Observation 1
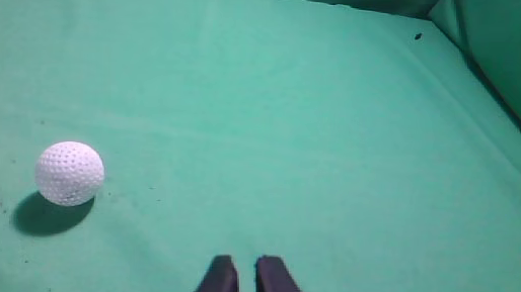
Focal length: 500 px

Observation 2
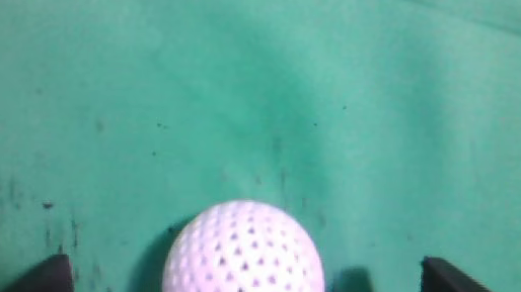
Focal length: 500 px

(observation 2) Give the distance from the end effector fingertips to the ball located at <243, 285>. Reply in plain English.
10 mm from the fingertips.
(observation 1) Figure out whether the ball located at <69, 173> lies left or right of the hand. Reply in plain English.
Left.
